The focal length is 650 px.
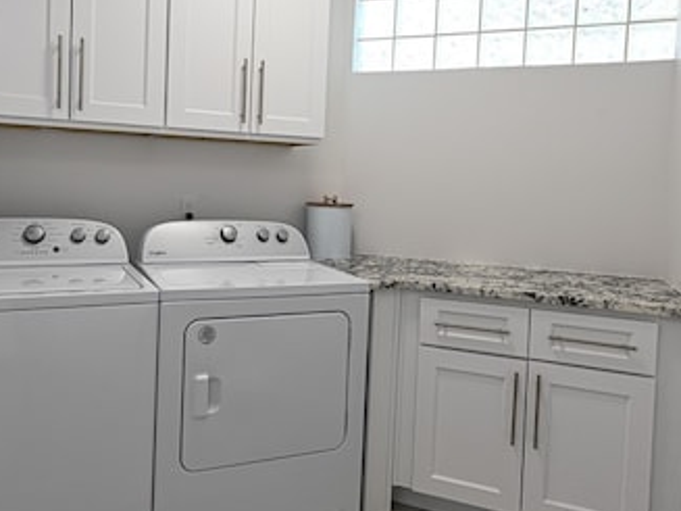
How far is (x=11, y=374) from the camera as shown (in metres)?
1.80

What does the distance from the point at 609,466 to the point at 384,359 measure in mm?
825

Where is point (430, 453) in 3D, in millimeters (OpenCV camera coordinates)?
(328, 742, 2562)

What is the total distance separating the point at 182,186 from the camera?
285 cm

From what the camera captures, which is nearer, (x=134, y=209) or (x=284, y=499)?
(x=284, y=499)

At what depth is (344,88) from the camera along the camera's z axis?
125 inches

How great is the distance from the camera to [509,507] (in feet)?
8.11

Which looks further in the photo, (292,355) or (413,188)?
(413,188)

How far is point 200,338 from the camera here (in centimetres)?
210

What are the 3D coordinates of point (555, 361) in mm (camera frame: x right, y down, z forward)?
(740, 362, 2373)

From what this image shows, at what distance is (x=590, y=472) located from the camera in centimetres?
237

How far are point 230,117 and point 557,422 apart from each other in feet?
5.48

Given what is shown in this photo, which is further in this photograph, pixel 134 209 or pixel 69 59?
pixel 134 209

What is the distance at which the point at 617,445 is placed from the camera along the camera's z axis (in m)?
2.33

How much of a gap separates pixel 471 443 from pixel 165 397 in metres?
1.15

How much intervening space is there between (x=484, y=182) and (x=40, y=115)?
75.1 inches

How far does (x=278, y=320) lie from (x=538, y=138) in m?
1.48

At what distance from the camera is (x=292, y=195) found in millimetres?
3135

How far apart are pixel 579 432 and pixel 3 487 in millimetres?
1863

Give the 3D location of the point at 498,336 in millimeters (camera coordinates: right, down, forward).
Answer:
(564, 286, 2434)

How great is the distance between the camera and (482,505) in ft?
8.24
